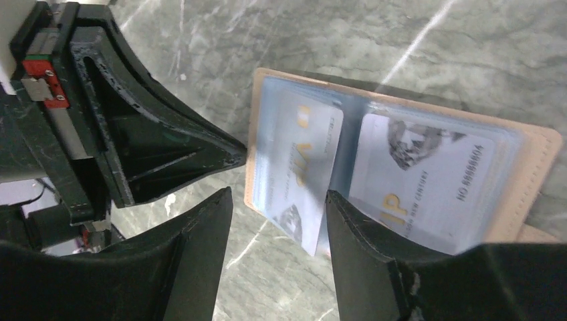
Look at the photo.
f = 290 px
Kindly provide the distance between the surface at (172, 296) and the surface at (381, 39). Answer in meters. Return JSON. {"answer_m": 0.14}
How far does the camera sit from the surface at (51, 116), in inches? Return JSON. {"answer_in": 5}
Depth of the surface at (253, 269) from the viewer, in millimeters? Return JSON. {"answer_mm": 243}
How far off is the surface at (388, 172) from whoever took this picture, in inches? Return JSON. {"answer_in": 6}
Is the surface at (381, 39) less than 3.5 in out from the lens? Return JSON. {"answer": false}
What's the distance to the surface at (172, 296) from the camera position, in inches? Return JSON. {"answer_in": 3}
